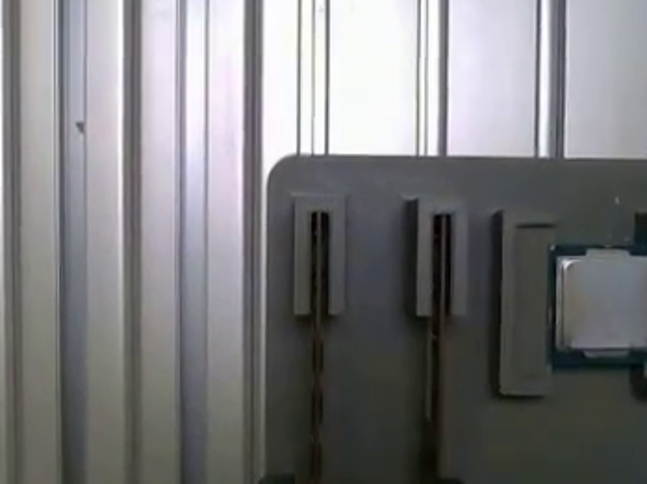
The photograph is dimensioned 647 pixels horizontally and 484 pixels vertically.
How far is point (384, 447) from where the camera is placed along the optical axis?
0.23m

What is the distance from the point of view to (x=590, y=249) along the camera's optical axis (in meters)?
0.23

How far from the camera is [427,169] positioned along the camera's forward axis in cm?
23.5

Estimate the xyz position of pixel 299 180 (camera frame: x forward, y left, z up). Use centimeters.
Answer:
(23.3, 0.8, 1.9)

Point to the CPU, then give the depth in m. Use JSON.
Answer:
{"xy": [607, 308], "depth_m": 0.226}

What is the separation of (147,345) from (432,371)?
0.09 m

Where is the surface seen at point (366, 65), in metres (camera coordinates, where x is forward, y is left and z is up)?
(0.243, -0.014, 0.058)

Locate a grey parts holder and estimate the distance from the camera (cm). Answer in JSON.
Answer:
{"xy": [384, 221], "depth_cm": 23.3}

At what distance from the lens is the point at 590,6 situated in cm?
24.6

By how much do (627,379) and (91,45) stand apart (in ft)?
0.68

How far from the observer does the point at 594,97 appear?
0.805ft

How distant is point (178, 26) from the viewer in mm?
242

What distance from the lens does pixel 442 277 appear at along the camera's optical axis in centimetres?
21.5

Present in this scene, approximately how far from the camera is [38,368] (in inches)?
9.41

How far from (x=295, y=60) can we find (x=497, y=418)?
134 mm

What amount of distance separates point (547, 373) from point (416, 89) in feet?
0.33

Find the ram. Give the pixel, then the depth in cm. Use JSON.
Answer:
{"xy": [317, 375], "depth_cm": 22.8}
